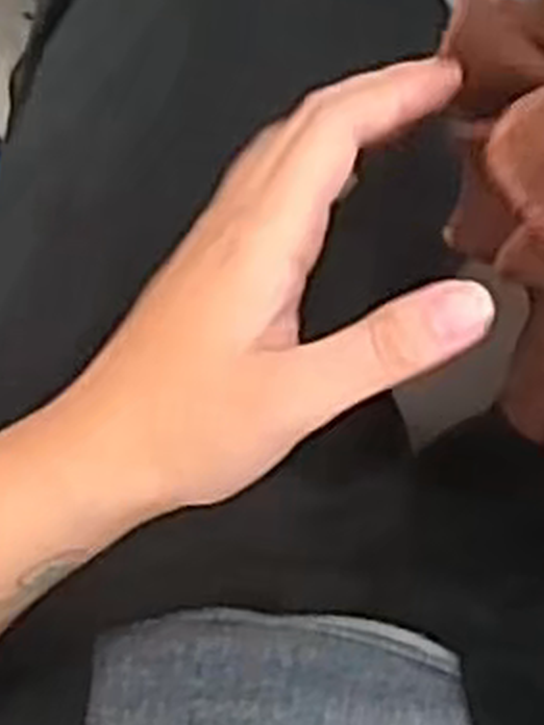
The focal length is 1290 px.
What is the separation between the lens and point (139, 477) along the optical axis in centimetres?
35.0

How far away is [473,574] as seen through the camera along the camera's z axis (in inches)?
20.55

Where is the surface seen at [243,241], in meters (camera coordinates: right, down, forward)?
(-0.008, -0.033, 0.355)

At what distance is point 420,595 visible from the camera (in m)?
0.525

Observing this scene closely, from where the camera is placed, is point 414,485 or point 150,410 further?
point 414,485

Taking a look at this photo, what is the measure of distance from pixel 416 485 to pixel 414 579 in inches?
1.53

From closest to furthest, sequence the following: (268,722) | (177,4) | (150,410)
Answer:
(150,410) → (268,722) → (177,4)

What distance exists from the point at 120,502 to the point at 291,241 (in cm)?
8.5

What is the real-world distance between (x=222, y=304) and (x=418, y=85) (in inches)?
3.59

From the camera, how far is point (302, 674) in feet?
1.381

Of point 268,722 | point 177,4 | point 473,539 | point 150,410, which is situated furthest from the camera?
point 473,539

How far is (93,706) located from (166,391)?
109mm

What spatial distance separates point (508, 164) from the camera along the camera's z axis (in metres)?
0.361

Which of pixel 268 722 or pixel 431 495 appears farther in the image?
pixel 431 495

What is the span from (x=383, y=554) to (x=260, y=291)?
0.211m

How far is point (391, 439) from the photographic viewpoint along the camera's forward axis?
0.533 m

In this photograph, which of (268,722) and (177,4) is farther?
(177,4)

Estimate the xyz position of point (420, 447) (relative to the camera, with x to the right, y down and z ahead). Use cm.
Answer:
(6.1, 3.5, 53.0)

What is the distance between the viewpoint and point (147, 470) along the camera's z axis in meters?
0.350

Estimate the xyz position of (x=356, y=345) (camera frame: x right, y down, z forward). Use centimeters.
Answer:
(2.2, -0.4, 33.9)

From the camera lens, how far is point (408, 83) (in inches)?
14.93

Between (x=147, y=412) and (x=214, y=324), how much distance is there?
30 millimetres

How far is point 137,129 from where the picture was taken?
445 millimetres
